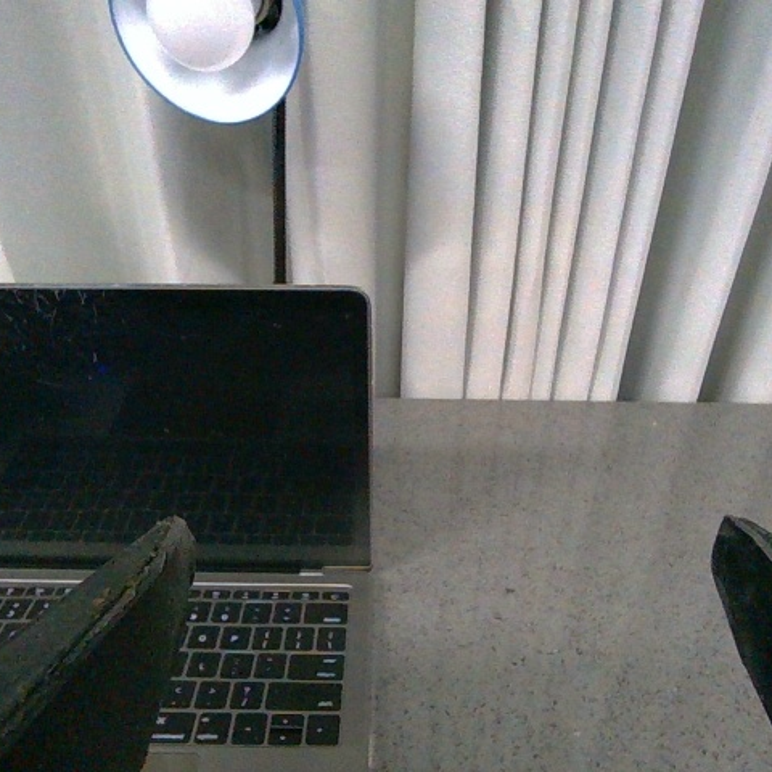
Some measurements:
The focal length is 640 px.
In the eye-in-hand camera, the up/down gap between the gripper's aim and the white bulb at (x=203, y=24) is 7 centimeters up.
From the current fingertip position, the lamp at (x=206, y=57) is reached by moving 11 centimeters left, 5 centimeters up and 33 centimeters forward.
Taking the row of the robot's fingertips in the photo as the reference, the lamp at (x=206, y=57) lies above it.
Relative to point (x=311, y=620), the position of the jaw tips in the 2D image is higher.
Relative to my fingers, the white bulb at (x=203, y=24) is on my left.
